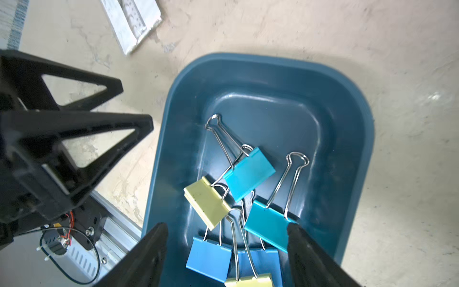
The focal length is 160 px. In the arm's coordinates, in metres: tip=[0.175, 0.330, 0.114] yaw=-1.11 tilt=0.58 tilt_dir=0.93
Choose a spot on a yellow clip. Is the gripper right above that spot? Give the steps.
Yellow clip: pixel (203, 196)
Going straight down, the gripper lands at: (251, 192)
Offset right in the image: about -0.052 m
Offset up in the image: about -0.004 m
Image right, in the arm's axes = (cos(yaw), sin(yaw)) = (cos(-1.11), sin(-1.11)) = (0.445, -0.896)
Image up, in the arm's axes = (-sin(yaw), cos(yaw)) = (0.896, 0.445)
Move = offset right * image right + offset up * image up = -0.052 * (0.445, -0.896) + (-0.004) * (0.896, 0.445) = (-0.027, 0.045) m
Goal = tip + move = (0.175, 0.330) + (-0.027, 0.045) = (0.148, 0.375) m
Distance to move = sqrt((-0.027)^2 + 0.045^2) = 0.052 m
Lined up (within 0.02 m)? 0.052 >= 0.02, so no
